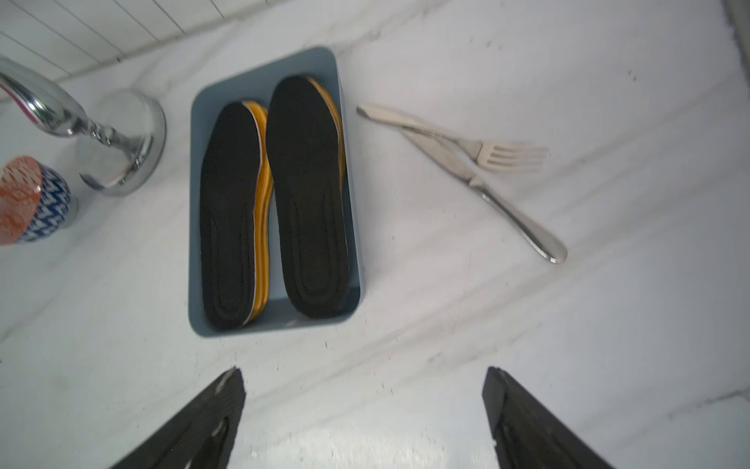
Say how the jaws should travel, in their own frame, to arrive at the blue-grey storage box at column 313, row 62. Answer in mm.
left by 61; up by 118; forward by 288
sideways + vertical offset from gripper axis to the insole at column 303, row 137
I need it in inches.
left by 2.7; up by 1.9
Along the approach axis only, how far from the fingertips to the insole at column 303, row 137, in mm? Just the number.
229
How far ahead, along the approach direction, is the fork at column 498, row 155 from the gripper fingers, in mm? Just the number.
195
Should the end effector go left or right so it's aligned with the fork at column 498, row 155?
right
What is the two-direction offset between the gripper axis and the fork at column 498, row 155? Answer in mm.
right by 126; up by 39
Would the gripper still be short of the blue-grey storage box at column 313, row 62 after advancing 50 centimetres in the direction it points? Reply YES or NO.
NO
